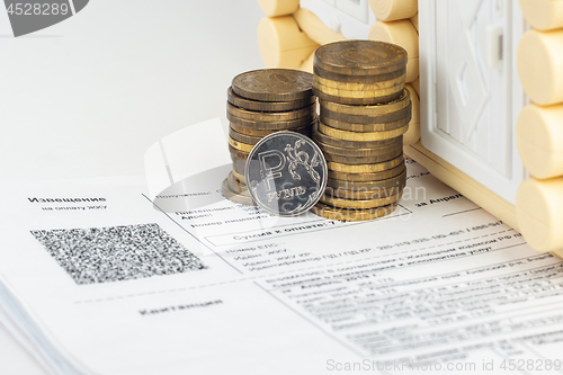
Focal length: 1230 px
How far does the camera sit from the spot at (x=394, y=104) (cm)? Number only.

29.1

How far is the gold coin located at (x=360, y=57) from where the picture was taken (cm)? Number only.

29.3

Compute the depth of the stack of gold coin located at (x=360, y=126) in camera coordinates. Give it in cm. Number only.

29.1

